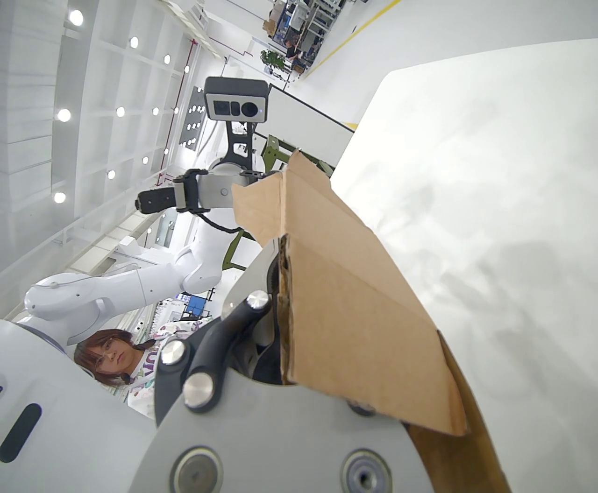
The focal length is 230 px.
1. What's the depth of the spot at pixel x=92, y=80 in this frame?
~144.1 inches
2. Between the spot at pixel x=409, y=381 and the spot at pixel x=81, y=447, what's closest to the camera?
the spot at pixel x=409, y=381
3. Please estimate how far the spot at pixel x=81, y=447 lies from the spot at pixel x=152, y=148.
~282.1 inches
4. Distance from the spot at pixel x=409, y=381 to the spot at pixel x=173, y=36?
~285.6 inches
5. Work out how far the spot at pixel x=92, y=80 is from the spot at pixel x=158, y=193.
~218.7 inches
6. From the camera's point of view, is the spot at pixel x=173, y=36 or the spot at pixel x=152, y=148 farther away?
the spot at pixel x=152, y=148
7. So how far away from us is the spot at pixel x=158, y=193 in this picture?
~7.8 inches
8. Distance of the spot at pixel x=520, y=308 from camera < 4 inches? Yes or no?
no
